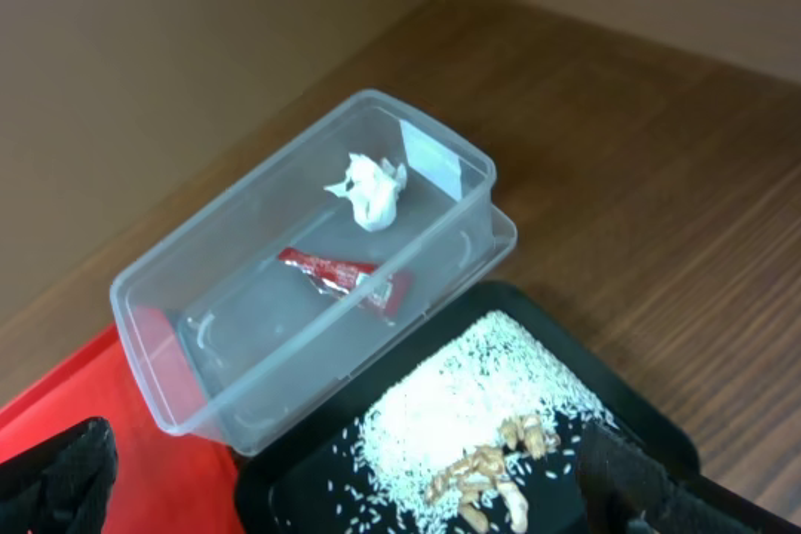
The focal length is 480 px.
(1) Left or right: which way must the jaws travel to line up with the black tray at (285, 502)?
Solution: Left.
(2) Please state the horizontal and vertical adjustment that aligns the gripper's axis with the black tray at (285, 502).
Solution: Go 4.8 cm left and 25.5 cm down.
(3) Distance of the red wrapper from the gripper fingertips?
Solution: It measures 36.2 cm.
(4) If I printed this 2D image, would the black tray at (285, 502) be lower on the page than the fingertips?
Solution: Yes.
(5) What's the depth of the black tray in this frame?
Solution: 37.8 cm.
